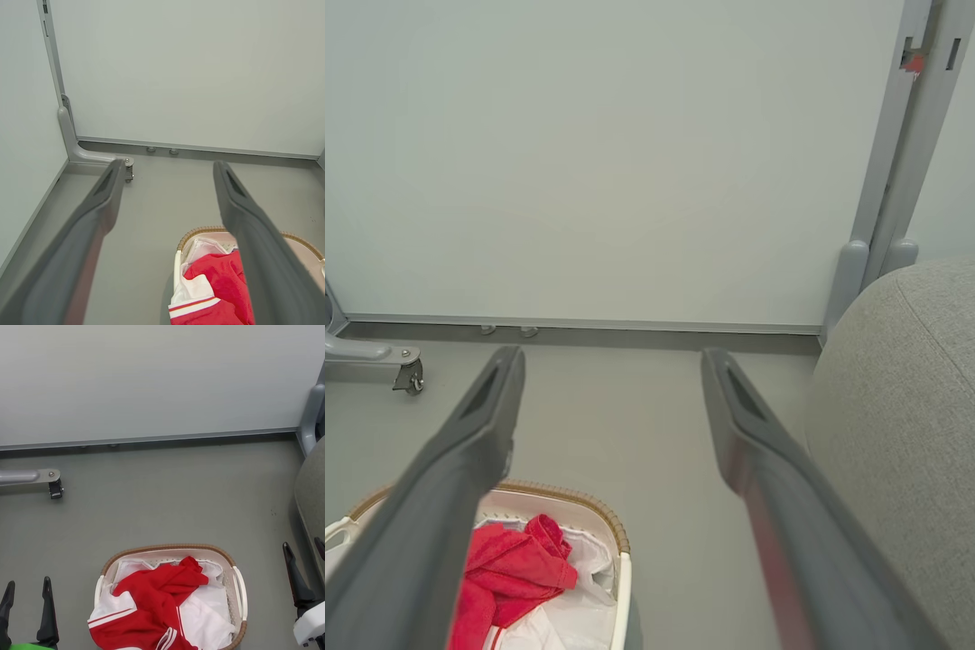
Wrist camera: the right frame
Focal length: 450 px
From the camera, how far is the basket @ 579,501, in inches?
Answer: 18.1 inches.
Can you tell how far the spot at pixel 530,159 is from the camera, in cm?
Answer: 71.9 centimetres.
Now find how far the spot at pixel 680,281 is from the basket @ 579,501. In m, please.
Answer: 0.468 metres.
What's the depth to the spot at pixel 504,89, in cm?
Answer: 66.6 centimetres.
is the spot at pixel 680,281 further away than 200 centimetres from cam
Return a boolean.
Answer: False
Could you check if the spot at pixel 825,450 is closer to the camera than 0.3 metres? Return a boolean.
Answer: False
